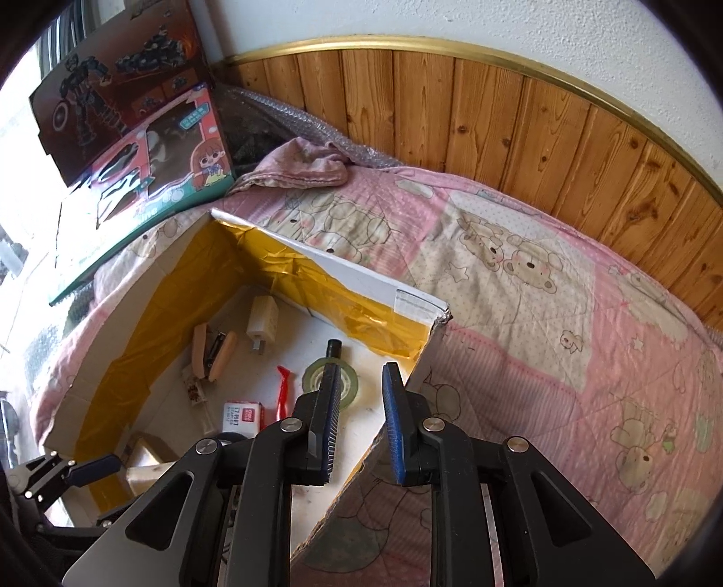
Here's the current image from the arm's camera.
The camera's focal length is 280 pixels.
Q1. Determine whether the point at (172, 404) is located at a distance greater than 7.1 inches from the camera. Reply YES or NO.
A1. YES

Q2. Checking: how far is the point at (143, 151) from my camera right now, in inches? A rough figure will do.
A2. The point at (143, 151) sits about 14 inches away.

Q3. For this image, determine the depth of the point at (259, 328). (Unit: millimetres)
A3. 257 millimetres, roughly.

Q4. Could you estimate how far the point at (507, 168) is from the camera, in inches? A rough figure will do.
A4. It's roughly 13 inches from the lens.

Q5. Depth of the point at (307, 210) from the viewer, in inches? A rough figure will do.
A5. I'd say 15 inches.

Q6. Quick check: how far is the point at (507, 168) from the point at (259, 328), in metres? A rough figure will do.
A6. Approximately 0.39 metres.

